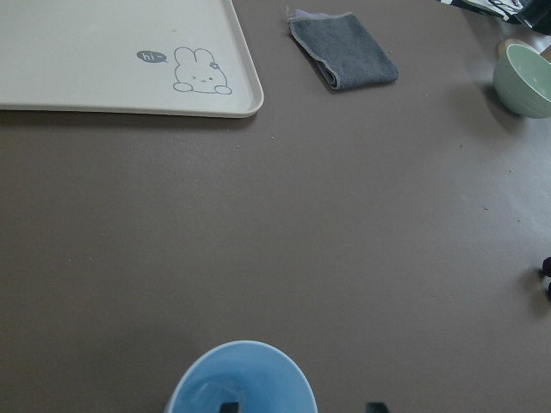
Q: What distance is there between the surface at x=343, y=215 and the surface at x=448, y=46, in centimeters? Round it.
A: 45 cm
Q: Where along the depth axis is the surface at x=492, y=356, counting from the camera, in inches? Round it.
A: 15 in
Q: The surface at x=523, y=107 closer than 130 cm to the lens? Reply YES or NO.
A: YES
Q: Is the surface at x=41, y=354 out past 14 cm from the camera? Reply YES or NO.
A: YES
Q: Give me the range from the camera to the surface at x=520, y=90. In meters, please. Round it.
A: 0.58 m
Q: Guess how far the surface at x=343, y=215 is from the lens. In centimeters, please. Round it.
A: 39 cm
